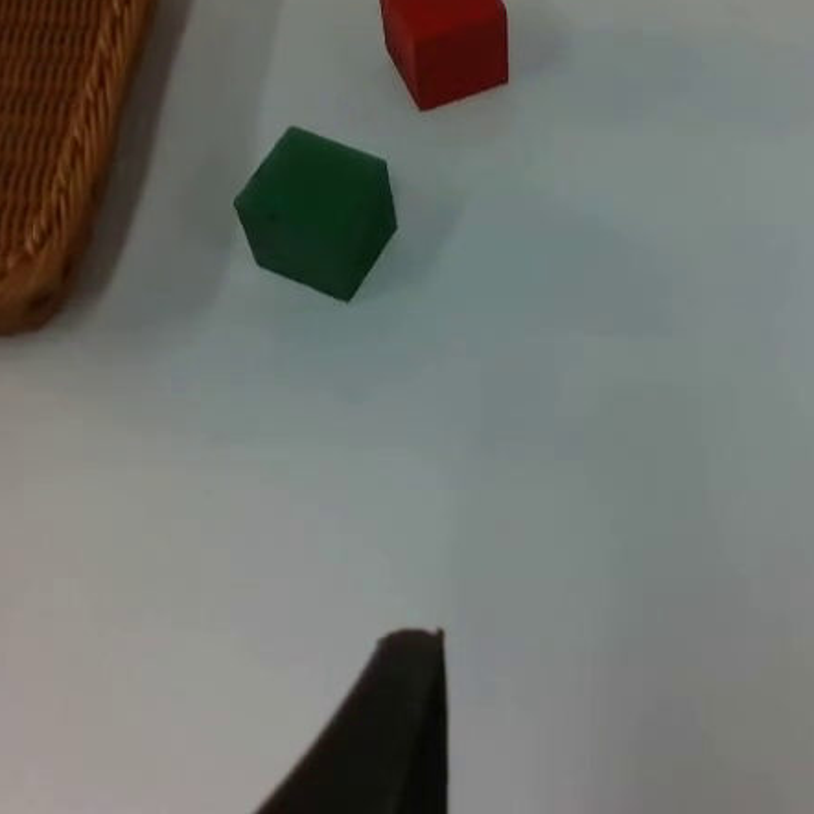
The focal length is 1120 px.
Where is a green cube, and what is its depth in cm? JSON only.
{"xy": [317, 216], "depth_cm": 48.3}
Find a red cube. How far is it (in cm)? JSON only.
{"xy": [444, 13], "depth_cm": 53.5}
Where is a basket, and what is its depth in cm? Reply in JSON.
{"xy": [26, 21], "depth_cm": 59.1}
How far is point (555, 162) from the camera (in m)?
0.554
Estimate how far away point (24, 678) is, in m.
0.437
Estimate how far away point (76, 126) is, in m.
0.484
